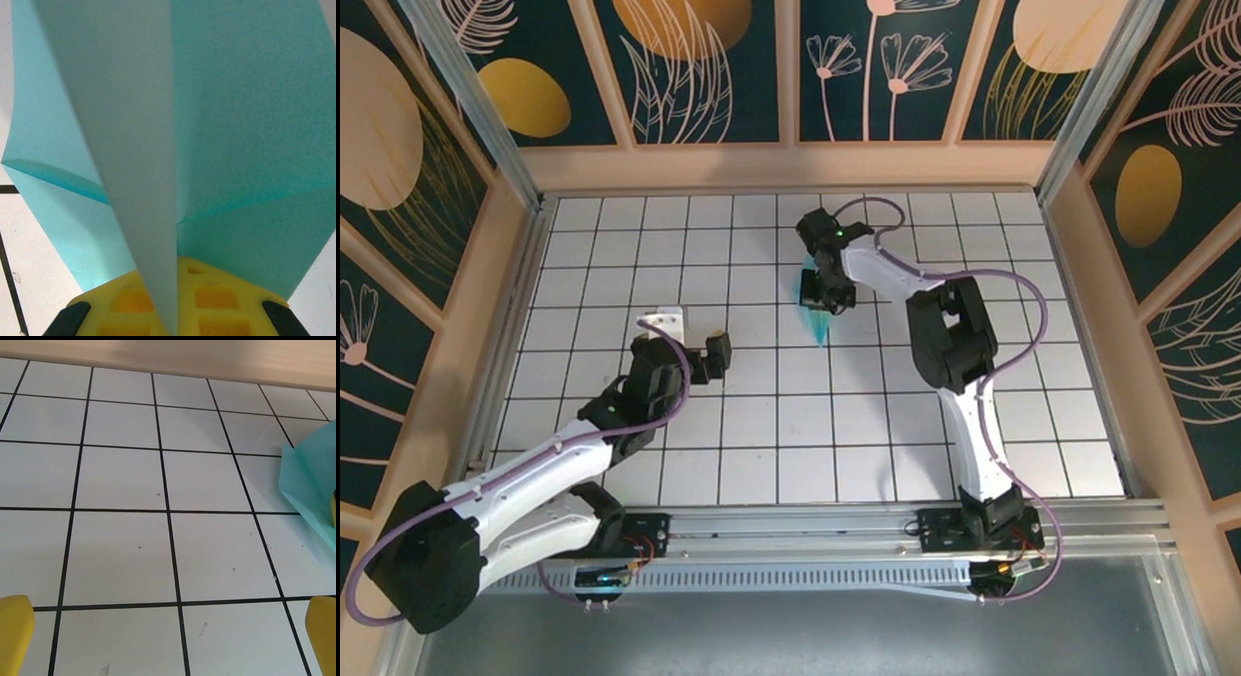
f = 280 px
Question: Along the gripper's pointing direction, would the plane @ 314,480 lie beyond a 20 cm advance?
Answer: yep

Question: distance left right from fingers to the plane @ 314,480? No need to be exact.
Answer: right 18 cm

